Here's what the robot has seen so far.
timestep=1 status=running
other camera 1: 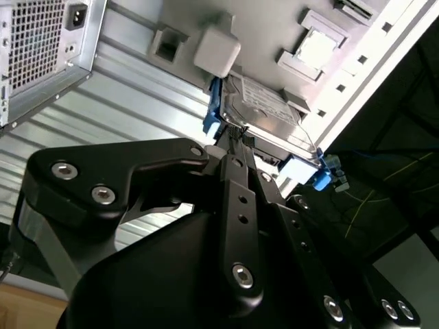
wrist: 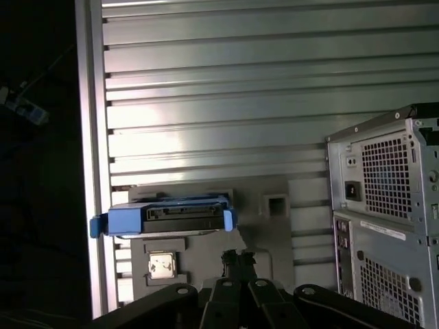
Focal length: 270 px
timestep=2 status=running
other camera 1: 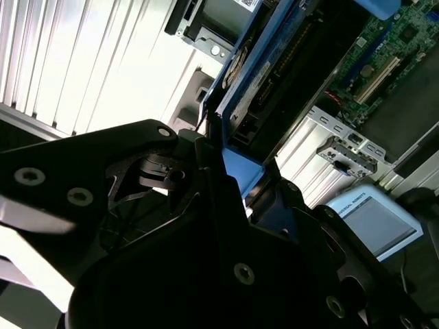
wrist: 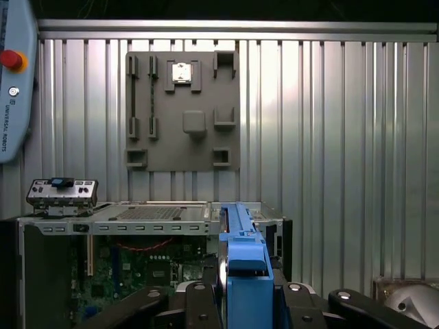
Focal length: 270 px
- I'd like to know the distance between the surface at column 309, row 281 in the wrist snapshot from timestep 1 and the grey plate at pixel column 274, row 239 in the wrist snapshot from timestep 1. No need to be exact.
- 76 mm
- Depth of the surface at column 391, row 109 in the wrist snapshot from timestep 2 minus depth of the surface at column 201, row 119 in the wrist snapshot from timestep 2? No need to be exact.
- 151 mm
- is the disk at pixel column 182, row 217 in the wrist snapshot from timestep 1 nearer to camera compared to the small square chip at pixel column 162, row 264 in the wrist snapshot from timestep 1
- Yes
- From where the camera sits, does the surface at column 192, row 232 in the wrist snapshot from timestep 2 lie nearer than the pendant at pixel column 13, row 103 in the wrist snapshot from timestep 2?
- Yes
